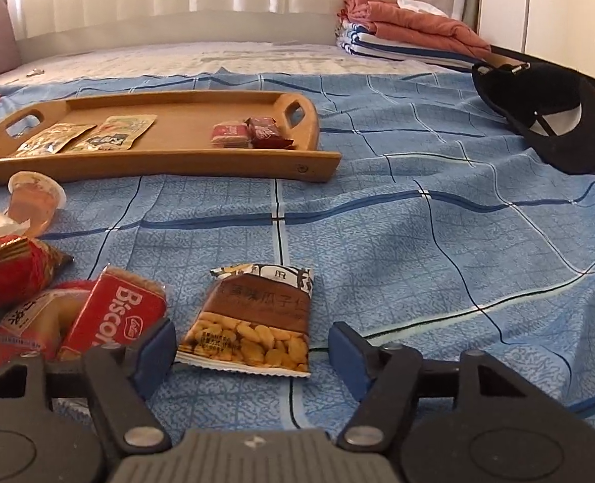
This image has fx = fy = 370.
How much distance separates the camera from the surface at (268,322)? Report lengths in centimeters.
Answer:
~16.0 cm
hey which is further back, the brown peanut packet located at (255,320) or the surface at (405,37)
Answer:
the surface at (405,37)
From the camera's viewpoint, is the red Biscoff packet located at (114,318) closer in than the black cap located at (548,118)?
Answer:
yes
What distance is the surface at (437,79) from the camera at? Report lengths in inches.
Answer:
~30.6 in
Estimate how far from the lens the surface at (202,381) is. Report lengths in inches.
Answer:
~5.5 in
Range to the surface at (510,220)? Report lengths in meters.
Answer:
~0.276 m
